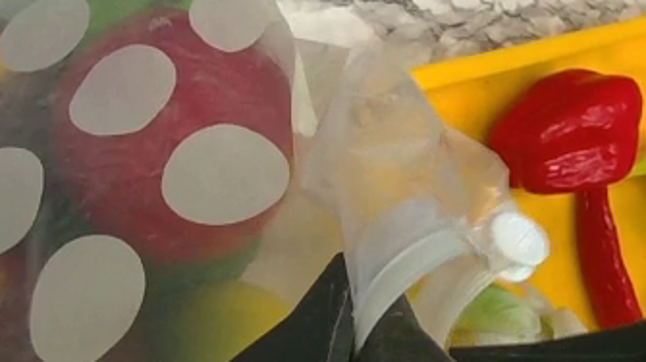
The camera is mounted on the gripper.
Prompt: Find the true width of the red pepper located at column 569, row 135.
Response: 88 millimetres, roughly.

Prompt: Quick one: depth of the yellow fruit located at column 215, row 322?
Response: Roughly 157 millimetres.

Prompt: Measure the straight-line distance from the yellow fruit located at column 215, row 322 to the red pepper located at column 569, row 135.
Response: That's roughly 316 millimetres.

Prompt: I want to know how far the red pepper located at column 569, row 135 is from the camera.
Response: Close to 434 millimetres.

